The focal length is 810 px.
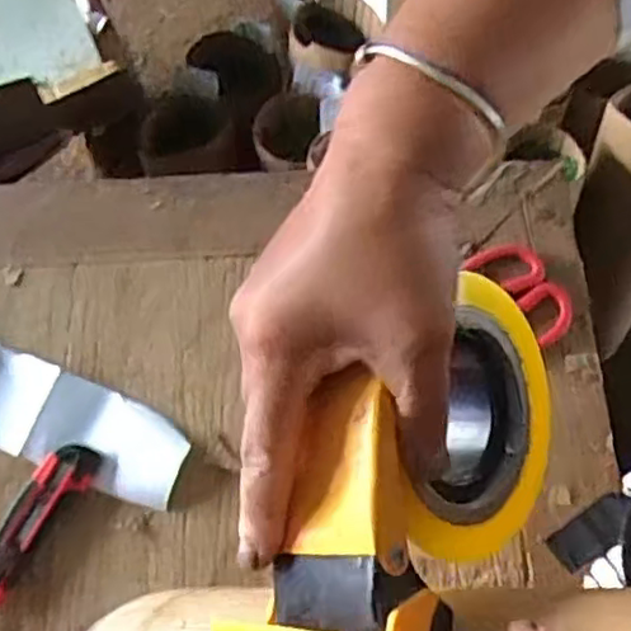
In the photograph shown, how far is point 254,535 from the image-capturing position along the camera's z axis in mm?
286

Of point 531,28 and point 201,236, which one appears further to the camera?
point 201,236

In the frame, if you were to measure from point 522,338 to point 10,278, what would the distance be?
51.0 cm

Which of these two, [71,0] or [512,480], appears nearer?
[512,480]

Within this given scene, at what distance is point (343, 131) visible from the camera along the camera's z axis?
0.29 metres

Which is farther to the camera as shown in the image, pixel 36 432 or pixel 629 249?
pixel 629 249

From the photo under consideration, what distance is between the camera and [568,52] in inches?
11.89

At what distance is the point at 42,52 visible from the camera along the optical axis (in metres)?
1.07

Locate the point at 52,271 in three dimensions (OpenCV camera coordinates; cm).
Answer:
(-23.5, -4.0, 72.9)

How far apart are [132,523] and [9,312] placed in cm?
21.9

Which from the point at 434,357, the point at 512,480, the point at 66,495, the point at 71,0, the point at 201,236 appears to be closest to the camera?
the point at 434,357

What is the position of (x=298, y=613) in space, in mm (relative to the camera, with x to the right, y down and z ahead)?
(-6, 106, 285)

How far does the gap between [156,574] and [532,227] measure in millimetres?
451

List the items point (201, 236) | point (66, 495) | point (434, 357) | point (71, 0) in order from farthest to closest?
point (71, 0)
point (201, 236)
point (66, 495)
point (434, 357)

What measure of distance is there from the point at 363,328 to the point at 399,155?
62 mm

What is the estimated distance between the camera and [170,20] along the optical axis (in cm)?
167.6

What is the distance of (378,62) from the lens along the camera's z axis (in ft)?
0.96

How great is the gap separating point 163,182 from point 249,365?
0.51m

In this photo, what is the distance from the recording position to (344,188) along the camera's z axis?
11.13 inches

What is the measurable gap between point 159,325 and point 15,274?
0.14 meters

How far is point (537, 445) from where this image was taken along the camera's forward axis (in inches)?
13.86

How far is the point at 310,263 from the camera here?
0.28 meters

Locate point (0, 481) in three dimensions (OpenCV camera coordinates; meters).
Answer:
(-0.254, 0.135, 0.654)
